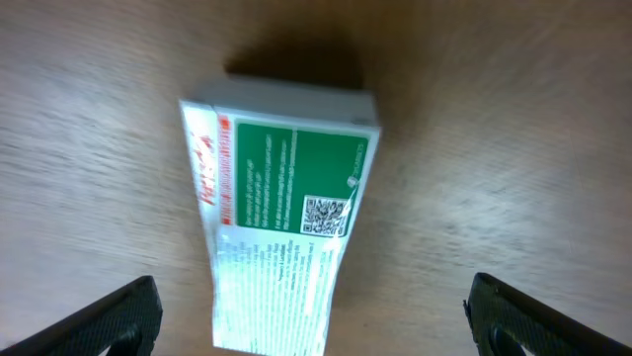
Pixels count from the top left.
How far does point x=263, y=265 sit from point x=145, y=141 (cm)?
About 6.4 cm apart.
Camera-wise, point x=462, y=331 or point x=429, y=74, which is closer?
Point x=429, y=74 is nearer the lens.
Find the distance between point x=352, y=338 and the camera. Measure in cm.
Point x=352, y=338 sits about 18.3 cm away.
Tell me the distance between the camera and point x=124, y=150. Measure in cm.
The depth is 12.2 cm.
At what distance from the camera does point x=578, y=130 appear (cm)?
The depth is 10.4 cm.
Guess how far point x=263, y=265 is from the lens. Measure in cm.
Its depth is about 10.8 cm.
